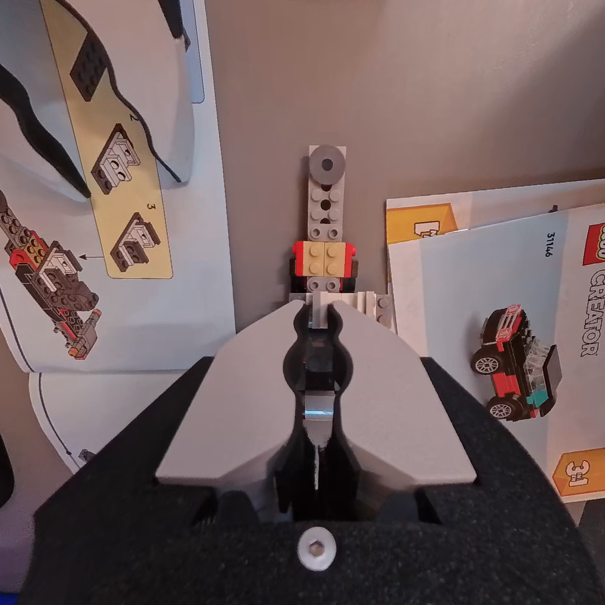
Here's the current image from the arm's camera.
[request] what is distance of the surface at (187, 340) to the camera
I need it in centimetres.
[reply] I'd estimate 18.4 centimetres.
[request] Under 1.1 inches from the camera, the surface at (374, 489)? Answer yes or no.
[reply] no
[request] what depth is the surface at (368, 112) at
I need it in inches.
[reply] 5.8 inches from the camera.
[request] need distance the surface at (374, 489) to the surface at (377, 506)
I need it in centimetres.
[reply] Somewhere around 0.6 centimetres.
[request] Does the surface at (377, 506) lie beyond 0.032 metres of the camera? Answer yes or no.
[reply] yes
